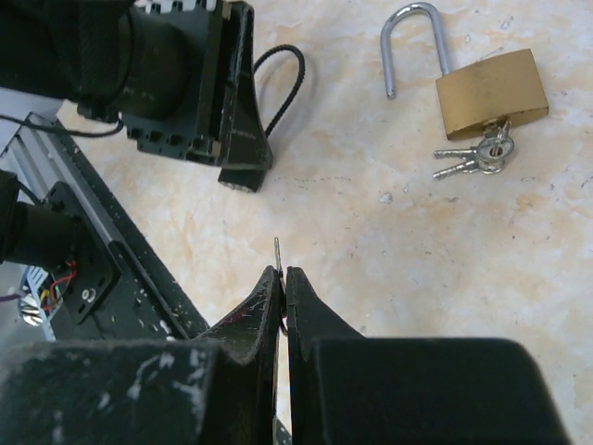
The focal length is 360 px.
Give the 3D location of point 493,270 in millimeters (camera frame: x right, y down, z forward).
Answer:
(114, 26, 209)

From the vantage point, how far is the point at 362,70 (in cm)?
29.3

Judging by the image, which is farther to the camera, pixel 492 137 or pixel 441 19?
pixel 441 19

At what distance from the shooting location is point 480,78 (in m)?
0.227

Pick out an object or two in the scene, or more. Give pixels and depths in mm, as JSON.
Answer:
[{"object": "thin metal key", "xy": [276, 252], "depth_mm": 271}]

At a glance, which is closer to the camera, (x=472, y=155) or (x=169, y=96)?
(x=169, y=96)

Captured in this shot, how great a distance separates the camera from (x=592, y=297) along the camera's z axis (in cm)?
18.4

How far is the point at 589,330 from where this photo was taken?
18.1 cm

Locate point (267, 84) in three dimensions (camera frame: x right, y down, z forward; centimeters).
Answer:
(-2.7, -13.3, 34.1)

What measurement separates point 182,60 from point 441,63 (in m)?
0.176

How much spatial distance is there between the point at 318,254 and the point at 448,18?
0.663 ft

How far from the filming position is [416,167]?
0.249m

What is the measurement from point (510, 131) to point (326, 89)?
0.146 metres

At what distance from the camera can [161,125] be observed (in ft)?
0.723

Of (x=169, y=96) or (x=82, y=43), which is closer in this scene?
(x=82, y=43)

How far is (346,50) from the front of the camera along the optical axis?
30.7 centimetres

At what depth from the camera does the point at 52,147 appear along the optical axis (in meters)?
0.517

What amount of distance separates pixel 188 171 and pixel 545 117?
29.5cm
